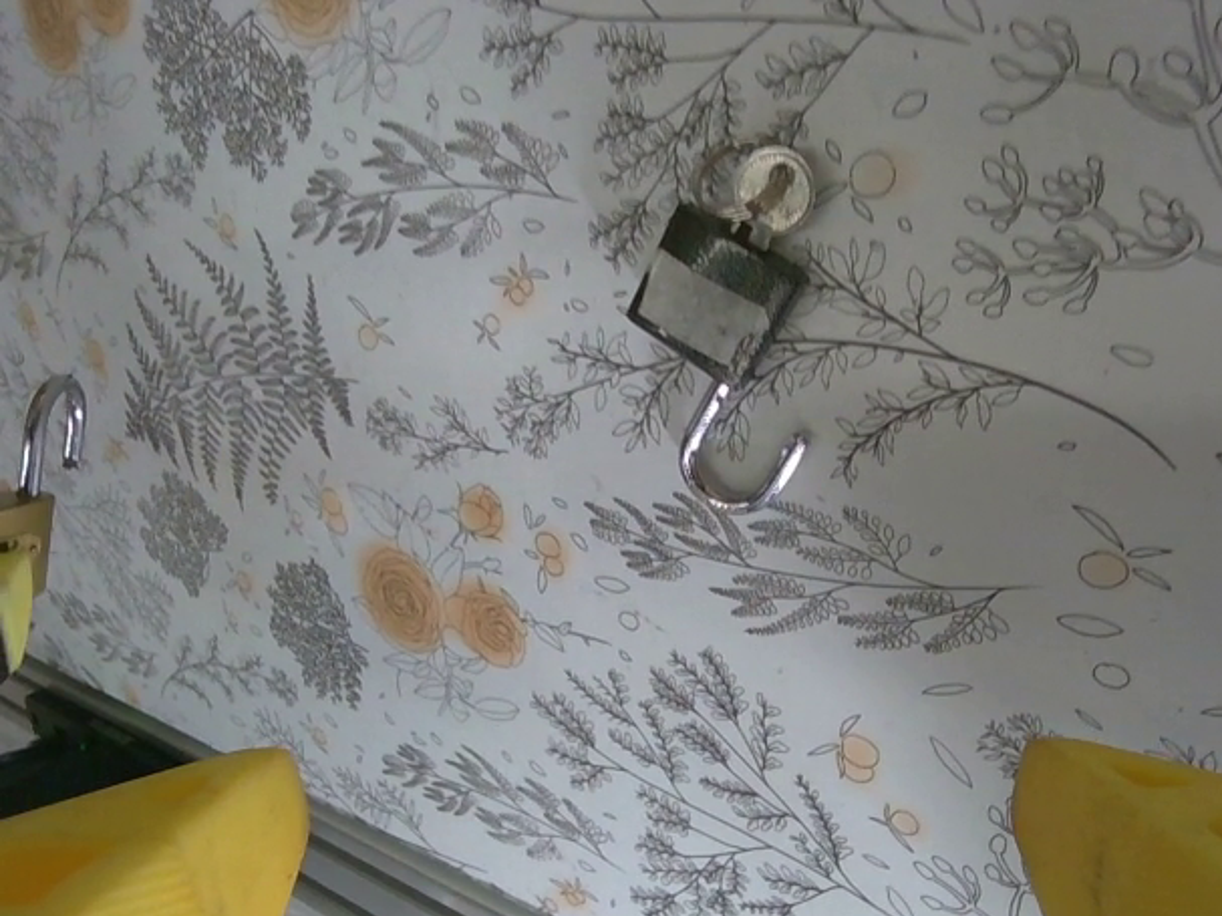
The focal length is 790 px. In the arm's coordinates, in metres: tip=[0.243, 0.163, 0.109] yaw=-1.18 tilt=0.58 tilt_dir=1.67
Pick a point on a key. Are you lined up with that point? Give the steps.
Key: pixel (776, 190)
Spot straight below the gripper: (891, 536)
Offset right in the image ≈ -0.028 m
Offset up in the image ≈ 0.073 m
Image right, in the arm's axes = (cos(yaw), sin(yaw)) = (cos(-1.18), sin(-1.18)) = (0.381, -0.925)
Image up, in the arm's axes = (-sin(yaw), cos(yaw)) = (0.925, 0.381)
Move = offset right * image right + offset up * image up = -0.028 * (0.381, -0.925) + 0.073 * (0.925, 0.381) = (0.057, 0.054) m
New position = tip + move = (0.243, 0.163) + (0.057, 0.054) = (0.300, 0.217) m
Distance to move = sqrt(0.057^2 + 0.054^2) = 0.079 m
Lined up (within 0.02 m)? 0.079 >= 0.02, so no
